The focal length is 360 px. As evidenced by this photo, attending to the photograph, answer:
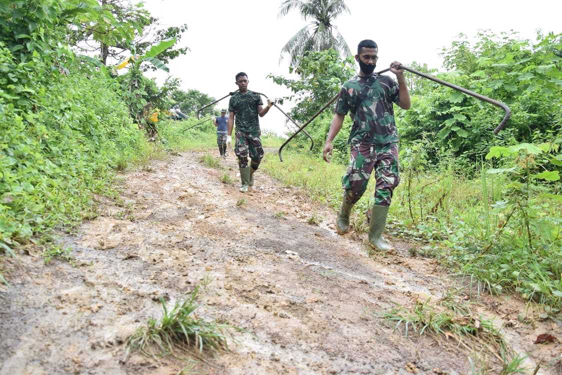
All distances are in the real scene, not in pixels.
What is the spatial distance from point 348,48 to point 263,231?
2508 cm

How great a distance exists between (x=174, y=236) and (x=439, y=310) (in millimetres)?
2376

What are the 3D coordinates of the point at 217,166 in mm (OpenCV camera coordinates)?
(-1589, -534, 8961)

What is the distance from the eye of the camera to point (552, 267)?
2762mm

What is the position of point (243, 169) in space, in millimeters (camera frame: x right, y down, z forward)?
(-681, -320, 6438)

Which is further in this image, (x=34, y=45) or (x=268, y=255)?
(x=34, y=45)

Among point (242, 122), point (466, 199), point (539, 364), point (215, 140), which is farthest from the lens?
point (215, 140)

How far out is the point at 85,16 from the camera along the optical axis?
585 centimetres

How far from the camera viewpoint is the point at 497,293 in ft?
9.02

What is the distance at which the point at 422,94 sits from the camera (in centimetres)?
991

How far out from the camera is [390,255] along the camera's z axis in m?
3.65

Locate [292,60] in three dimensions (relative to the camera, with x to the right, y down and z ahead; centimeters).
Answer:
(83, -934, 2628)

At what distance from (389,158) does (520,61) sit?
3068 millimetres

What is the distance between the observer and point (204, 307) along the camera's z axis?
7.17 feet

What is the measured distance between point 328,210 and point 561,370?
148 inches

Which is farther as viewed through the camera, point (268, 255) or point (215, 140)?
point (215, 140)

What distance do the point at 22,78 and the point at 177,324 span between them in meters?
4.07

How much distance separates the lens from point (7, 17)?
172 inches

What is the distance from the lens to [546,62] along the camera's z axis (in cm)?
473

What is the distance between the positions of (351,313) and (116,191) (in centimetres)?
354

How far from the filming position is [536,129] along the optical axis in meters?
6.66

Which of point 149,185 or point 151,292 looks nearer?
point 151,292

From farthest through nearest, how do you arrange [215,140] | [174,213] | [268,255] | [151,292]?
[215,140] → [174,213] → [268,255] → [151,292]
